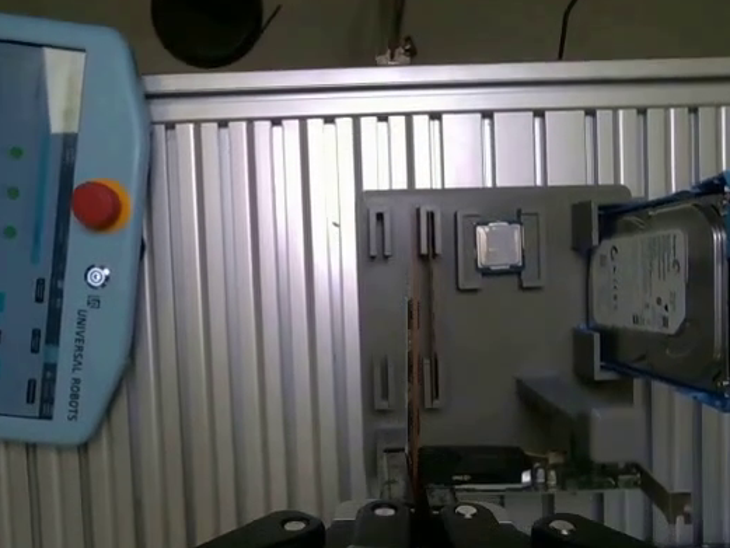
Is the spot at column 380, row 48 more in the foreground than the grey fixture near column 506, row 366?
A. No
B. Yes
A. No

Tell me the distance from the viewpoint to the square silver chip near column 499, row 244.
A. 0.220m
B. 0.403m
B. 0.403m

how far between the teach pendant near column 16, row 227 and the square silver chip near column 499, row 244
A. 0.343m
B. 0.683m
A. 0.343m

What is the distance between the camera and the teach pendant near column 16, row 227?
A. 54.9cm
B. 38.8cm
B. 38.8cm

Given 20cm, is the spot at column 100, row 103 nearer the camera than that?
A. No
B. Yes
A. No

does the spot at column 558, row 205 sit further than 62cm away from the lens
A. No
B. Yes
A. No

